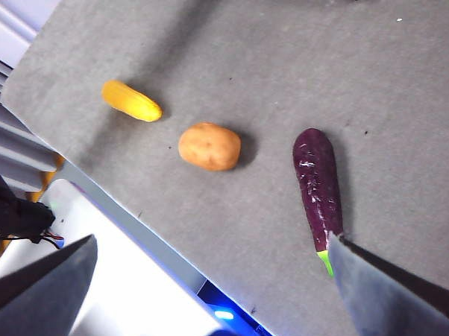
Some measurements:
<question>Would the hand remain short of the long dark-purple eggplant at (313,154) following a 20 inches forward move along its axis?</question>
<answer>No</answer>
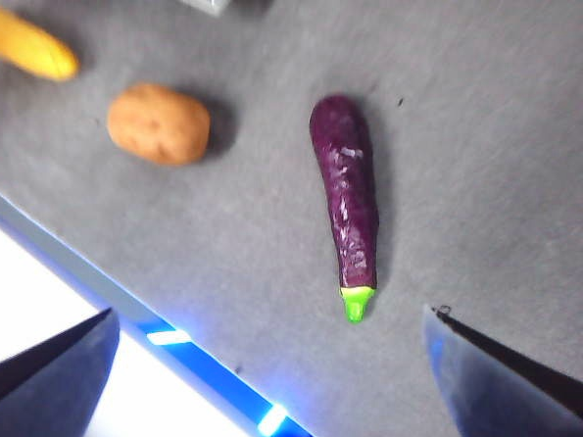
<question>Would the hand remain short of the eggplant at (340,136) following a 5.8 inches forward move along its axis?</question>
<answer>Yes</answer>
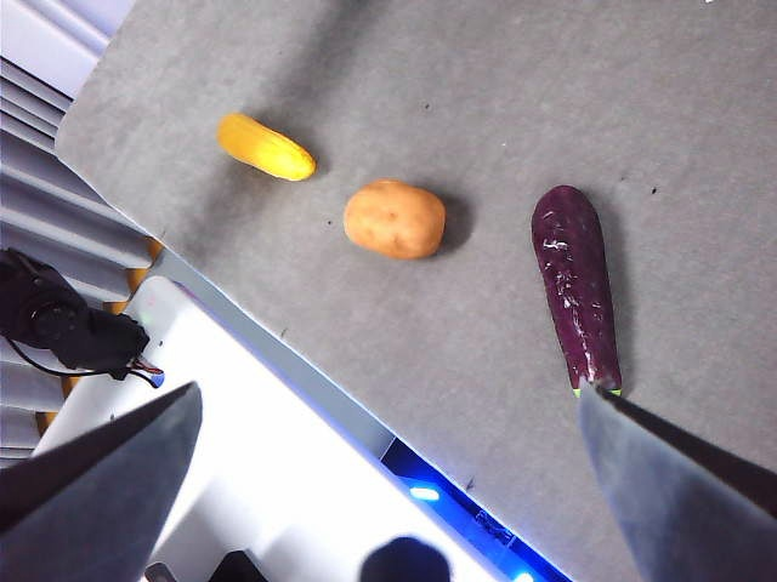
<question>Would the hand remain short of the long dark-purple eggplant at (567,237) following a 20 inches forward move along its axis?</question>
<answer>No</answer>
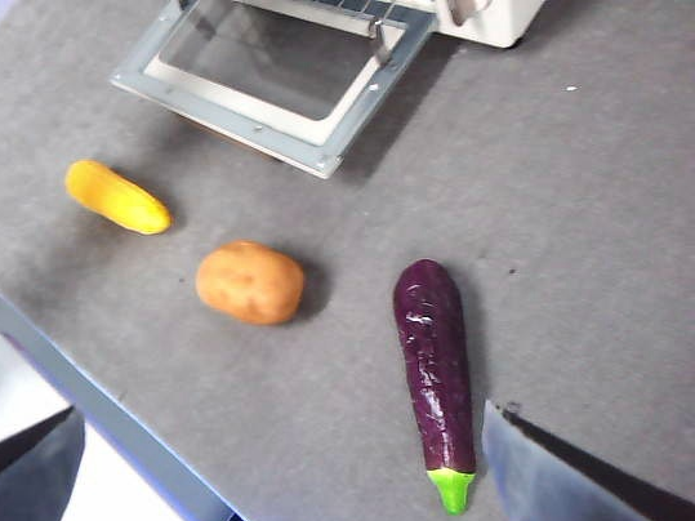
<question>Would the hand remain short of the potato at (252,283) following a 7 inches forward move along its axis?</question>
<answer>Yes</answer>
